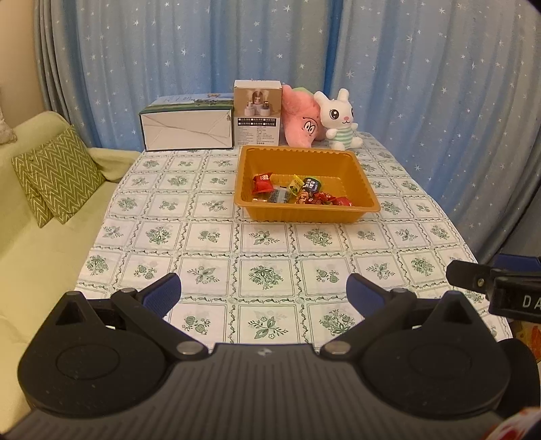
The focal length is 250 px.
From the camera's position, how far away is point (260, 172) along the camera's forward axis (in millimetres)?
593

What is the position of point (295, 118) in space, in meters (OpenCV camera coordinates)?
(0.090, -0.274, 0.687)

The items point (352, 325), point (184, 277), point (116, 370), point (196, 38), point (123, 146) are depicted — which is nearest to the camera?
point (116, 370)

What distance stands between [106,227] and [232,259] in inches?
10.76

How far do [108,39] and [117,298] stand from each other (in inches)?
51.45

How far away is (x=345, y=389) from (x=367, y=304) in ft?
0.233

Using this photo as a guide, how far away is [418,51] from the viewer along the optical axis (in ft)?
2.154

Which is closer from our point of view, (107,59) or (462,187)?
(107,59)

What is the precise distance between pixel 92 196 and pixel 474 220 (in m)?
1.937

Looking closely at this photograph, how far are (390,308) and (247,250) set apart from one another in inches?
14.08

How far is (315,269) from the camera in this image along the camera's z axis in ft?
1.312

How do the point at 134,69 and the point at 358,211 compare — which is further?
the point at 134,69

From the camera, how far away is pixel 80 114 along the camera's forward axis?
104.6 centimetres

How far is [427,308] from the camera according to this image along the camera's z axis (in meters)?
0.078

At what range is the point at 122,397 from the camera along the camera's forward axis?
3.7 centimetres

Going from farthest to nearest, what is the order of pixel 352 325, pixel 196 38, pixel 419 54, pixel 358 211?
pixel 196 38
pixel 419 54
pixel 358 211
pixel 352 325

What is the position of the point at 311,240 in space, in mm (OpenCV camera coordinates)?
(86, 47, 451)

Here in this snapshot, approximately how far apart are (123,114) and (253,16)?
2.598ft

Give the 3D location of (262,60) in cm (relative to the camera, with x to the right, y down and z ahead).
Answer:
(-0.5, -57.4, 82.2)

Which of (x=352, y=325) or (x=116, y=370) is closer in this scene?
(x=116, y=370)

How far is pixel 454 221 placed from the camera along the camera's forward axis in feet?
3.523

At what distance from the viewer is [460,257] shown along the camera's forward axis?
1.352ft

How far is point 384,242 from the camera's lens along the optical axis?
17.70 inches
